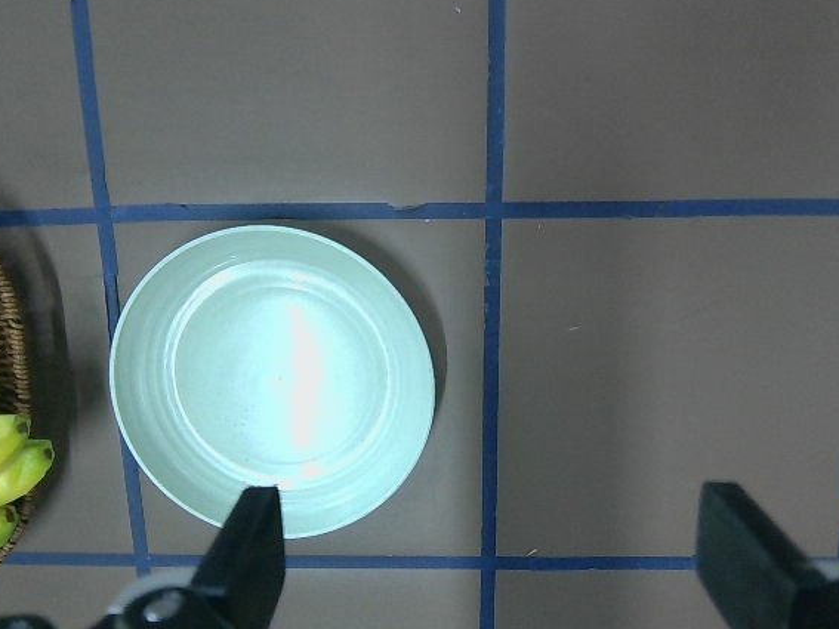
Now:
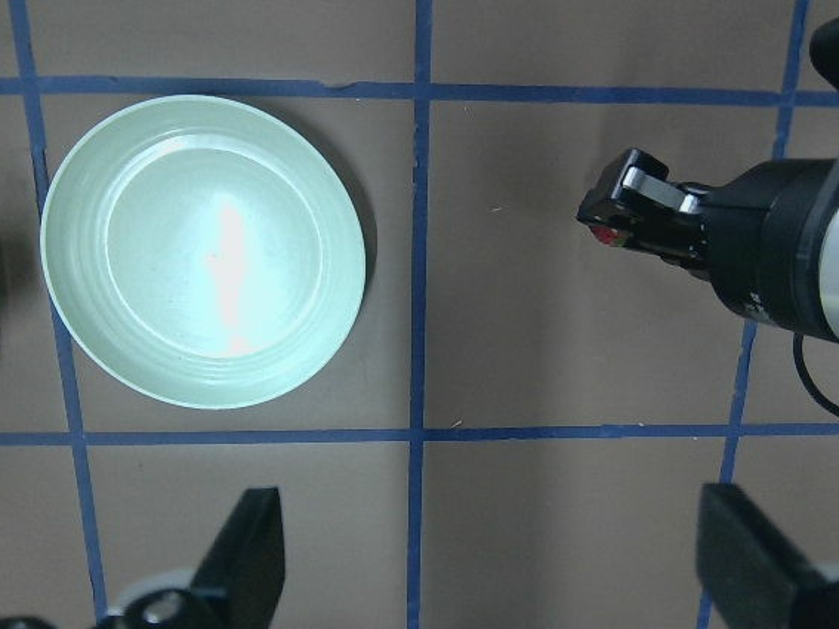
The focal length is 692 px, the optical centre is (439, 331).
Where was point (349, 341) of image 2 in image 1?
[418, 464]
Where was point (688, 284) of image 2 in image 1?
[785, 406]
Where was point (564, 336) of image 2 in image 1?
[648, 460]
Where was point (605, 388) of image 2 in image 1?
[695, 516]
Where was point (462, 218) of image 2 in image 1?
[536, 338]
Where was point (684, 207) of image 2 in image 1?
moved
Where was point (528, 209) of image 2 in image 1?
[608, 328]
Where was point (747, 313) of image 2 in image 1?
moved
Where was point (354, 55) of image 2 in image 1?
[423, 176]
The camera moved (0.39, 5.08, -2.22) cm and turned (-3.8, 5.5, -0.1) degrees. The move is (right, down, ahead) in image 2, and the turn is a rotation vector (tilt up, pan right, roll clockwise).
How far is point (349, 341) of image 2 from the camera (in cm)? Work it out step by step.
Same point in image 1: (418, 464)
Lens distortion: small
Without the rotation = (418, 464) rotated by (3.8, -5.5, 0.1) degrees = (351, 418)
Shift in y = 418 - 341 = 77 px
Pixels from centre = 418 - 331 = 87 px
Depth = (focal length · move down - pixels from centre · move ahead) / shift = (692 · 5.08 - 87 · (-2.22)) / 77 = (3515.36 - (-193.14)) / 77 = 3708.5 / 77 = 48.2 cm
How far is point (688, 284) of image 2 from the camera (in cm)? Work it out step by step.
Same point in image 1: (785, 406)
Lens distortion: small
Without the rotation = (785, 406) rotated by (3.8, -5.5, 0.1) degrees = (704, 358)
Shift in y = 358 - 284 = 74 px
Pixels from centre = 358 - 331 = 27 px
Depth = (focal length · move down - pixels from centre · move ahead) / shift = (692 · 5.08 - 27 · (-2.22)) / 74 = (3515.36 - (-59.94)) / 74 = 3575.3 / 74 = 48.3 cm
